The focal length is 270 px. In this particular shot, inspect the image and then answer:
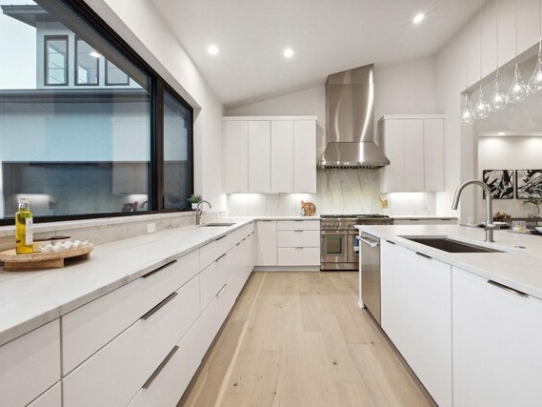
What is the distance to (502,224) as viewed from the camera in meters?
2.28

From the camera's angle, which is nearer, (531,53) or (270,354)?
(270,354)

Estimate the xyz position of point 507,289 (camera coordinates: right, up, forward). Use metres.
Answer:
(0.80, -0.29, 0.89)

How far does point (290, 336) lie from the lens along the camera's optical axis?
2.26 meters

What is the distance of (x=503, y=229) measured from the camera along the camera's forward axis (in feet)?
7.38

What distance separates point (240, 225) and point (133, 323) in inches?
82.8

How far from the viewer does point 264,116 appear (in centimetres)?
460

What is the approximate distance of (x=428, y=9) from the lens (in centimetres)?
322

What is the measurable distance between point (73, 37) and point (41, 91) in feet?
1.58

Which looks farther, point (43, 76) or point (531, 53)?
point (531, 53)

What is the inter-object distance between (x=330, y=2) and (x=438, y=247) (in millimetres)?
2572

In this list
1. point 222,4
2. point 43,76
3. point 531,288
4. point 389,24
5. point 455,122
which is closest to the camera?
point 531,288

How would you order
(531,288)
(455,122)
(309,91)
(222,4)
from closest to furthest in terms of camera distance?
(531,288) → (222,4) → (455,122) → (309,91)

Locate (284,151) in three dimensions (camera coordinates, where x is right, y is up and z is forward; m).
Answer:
(0.23, 0.87, 4.56)

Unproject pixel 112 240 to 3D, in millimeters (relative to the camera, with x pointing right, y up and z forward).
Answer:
(-1055, -250, 1899)

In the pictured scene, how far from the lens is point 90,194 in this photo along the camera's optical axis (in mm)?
1942

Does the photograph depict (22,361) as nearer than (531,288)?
Yes

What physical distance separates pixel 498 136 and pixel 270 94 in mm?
4471

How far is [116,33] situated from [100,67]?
0.28 metres

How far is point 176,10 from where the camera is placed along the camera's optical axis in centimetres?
241

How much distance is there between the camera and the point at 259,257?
4.38 metres

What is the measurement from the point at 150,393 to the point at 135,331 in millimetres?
316

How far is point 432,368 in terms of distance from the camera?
137cm
